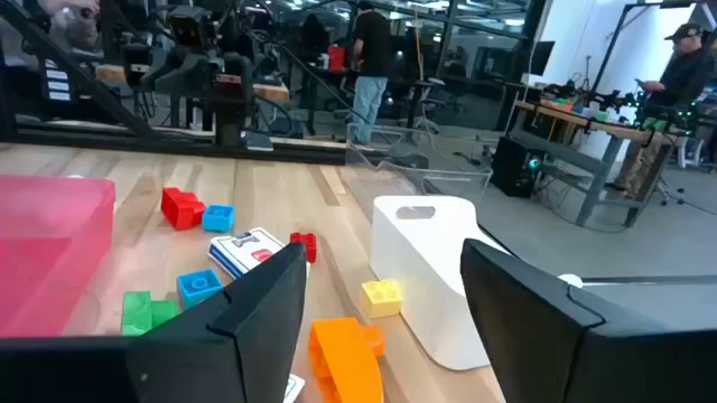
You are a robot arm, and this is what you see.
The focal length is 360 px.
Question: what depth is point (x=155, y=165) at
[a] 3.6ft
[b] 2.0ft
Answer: b

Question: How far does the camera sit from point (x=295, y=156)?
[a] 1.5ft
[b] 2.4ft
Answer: b

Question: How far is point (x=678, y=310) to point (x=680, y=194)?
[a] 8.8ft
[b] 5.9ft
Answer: a

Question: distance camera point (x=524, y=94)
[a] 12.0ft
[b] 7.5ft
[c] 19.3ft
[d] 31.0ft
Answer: a

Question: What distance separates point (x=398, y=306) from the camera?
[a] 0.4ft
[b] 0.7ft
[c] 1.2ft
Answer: c

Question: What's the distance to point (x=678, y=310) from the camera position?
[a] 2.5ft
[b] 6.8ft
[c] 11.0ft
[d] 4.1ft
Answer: b

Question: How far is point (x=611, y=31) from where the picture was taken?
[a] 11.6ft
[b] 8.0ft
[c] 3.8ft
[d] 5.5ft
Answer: a

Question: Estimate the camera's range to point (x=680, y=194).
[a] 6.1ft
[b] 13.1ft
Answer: b

